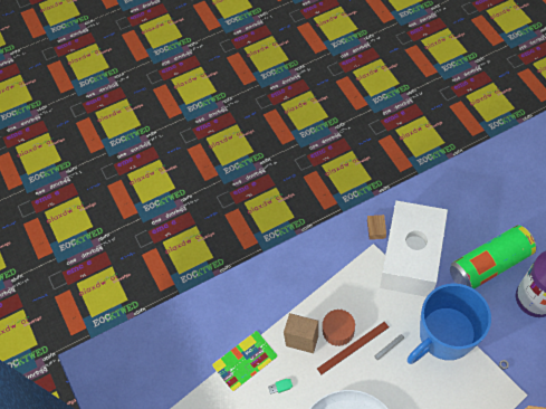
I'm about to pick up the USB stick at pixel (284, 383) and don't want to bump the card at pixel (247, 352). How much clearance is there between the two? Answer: 2.8 cm
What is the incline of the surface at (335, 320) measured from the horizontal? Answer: 0°
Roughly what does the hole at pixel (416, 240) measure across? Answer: 3.4 cm
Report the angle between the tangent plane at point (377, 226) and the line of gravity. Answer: 90°
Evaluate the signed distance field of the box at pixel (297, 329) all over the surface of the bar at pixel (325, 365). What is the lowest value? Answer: 2.2 cm
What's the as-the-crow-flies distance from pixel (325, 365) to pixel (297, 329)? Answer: 8.4 cm
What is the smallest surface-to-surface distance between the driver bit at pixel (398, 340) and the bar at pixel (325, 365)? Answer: 1.9 cm
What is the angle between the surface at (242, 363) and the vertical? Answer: 90°
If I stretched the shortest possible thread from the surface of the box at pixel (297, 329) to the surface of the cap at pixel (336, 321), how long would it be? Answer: 0.6 cm
